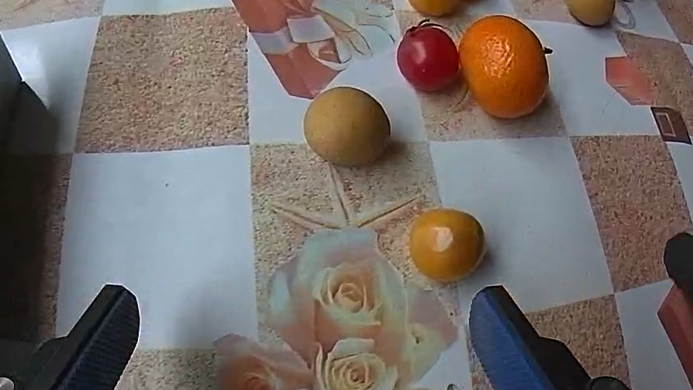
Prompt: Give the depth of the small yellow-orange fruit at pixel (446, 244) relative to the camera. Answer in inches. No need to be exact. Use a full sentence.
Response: The camera is separated from the small yellow-orange fruit at pixel (446, 244) by 5 inches.

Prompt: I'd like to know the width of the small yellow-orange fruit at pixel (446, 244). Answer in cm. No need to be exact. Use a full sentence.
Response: The small yellow-orange fruit at pixel (446, 244) measures 2 centimeters across.

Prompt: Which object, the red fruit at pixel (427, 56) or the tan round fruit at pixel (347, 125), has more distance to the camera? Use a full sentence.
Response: Of the red fruit at pixel (427, 56) and the tan round fruit at pixel (347, 125), the one sitting further away is the red fruit.

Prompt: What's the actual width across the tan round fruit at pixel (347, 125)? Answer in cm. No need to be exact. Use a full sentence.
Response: The tan round fruit at pixel (347, 125) has a width of 3 centimeters.

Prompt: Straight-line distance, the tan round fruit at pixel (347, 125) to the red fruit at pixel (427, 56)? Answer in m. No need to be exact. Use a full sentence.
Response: The vector from the tan round fruit at pixel (347, 125) to the red fruit at pixel (427, 56) has a length of 0.05 meters.

